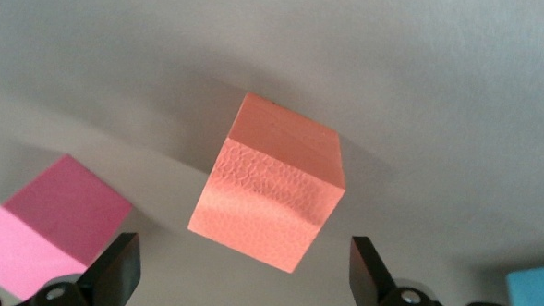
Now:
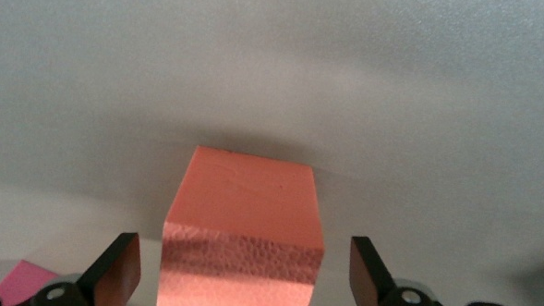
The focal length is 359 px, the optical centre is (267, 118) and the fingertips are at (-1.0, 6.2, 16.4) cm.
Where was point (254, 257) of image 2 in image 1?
[288, 183]
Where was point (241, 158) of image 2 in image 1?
[283, 110]
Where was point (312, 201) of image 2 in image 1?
[337, 157]
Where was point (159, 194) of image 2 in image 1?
[202, 125]
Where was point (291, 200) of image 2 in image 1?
[321, 151]
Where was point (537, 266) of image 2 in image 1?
[497, 263]
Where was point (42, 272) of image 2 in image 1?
[80, 168]
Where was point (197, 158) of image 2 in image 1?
[248, 100]
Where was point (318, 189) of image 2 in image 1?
[341, 150]
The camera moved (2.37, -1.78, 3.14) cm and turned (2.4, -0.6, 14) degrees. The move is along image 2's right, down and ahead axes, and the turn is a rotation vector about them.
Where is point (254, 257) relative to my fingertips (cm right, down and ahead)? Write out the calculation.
In image 1: (288, 183)
Lens distortion: small
Corrected for the turn = (288, 183) rotated by (-2.4, 0.6, -14) degrees = (309, 191)
Shift in y = 191 − 257 = -66 px
Pixels from centre = 191 − 118 = 73 px
Depth = (focal length × move down − pixels from centre × move ahead) / shift = (359 × (-1.78) − 73 × 3.14) / (-66) = (-639.02 − 229.22) / (-66) = -868.24 / (-66) = 13.2 cm
Right of the camera = (x − centre x) × depth / focal length = (254 − 267) × 13.2 / 359 = -0.5 cm
Down from the camera = (y − centre y) × depth / focal length = (257 − 118) × 13.2 / 359 = 5.1 cm
Offset = (right, down, depth) − fingertips = (-0.5, 5.1, 13.2) − (-1.0, 6.2, 16.4) = (0.5, -1.1, -3.2) cm
Is that point where the fingertips would close? maybe
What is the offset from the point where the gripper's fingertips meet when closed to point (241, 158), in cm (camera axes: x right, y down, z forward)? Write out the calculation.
In image 1: (283, 110)
Lens distortion: small
Corrected for the turn = (283, 110) rotated by (-2.4, 0.6, -14) degrees = (286, 121)
Shift in x = 286 − 241 = 45 px
Pixels from centre = 286 − 267 = 19 px
Depth = (focal length × move right − pixels from centre × move ahead) / shift = (359 × 2.37 − 19 × 3.14) / 45 = (850.83 − 59.66) / 45 = 791.17 / 45 = 17.6 cm
Right of the camera = (x − centre x) × depth / focal length = (241 − 267) × 17.6 / 359 = -1.3 cm
Down from the camera = (y − centre y) × depth / focal length = (158 − 118) × 17.6 / 359 = 2.0 cm
Offset = (right, down, depth) − fingertips = (-1.3, 2.0, 17.6) − (-1.0, 6.2, 16.4) = (-0.3, -4.2, 1.2) cm
Is that point where the fingertips would close? no
